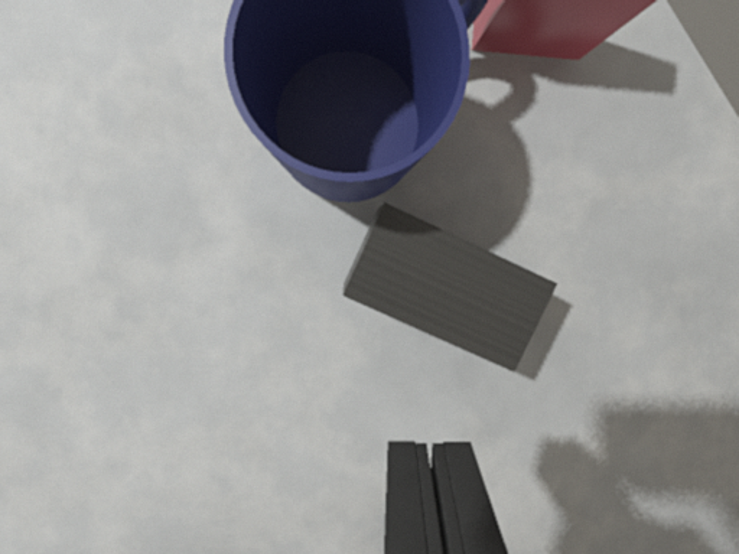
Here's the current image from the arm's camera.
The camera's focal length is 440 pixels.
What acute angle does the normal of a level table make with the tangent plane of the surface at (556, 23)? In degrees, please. 0 degrees.
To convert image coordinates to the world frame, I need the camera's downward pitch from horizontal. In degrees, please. 84 degrees.
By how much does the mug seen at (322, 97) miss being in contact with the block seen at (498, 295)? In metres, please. 0.005 m.
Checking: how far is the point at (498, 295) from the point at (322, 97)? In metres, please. 0.119 m.
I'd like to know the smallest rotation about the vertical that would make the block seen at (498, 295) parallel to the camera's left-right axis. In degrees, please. 25 degrees.
